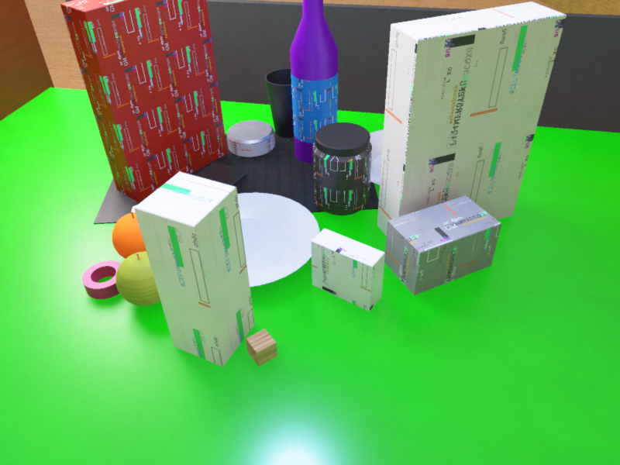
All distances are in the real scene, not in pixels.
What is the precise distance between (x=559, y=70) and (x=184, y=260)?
945 mm

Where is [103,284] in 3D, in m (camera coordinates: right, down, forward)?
(-0.262, 0.066, 0.669)

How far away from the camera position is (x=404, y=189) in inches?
26.58

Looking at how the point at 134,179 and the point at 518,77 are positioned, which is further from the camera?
the point at 134,179

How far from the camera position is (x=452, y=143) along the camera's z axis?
2.166 feet

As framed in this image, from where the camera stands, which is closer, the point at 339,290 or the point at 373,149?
the point at 339,290

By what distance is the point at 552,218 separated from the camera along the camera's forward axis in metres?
0.78

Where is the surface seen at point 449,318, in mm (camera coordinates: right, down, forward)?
(168, 104, 635)

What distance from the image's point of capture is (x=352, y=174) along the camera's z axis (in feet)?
2.46

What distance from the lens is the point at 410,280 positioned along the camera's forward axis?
66.4 cm

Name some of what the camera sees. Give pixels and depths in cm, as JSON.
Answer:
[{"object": "box", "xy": [347, 269], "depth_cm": 62.8}]

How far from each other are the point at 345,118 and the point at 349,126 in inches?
11.36

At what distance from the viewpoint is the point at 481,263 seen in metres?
0.69

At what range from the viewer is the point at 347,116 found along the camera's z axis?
1059mm

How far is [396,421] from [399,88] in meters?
0.37

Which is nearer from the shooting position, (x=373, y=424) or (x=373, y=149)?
(x=373, y=424)

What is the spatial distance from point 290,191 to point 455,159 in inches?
11.05

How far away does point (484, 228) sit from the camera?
654mm
